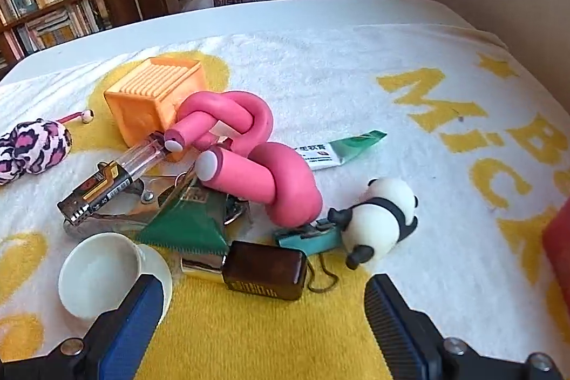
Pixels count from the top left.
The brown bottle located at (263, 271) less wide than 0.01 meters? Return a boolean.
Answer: false
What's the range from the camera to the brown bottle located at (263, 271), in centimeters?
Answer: 14.4
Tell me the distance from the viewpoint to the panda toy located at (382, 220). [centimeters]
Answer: 14.6
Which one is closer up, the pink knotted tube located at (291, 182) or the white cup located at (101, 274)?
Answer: pink knotted tube
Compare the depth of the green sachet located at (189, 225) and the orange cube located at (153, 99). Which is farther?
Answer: orange cube
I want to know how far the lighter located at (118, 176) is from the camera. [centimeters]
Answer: 17.9
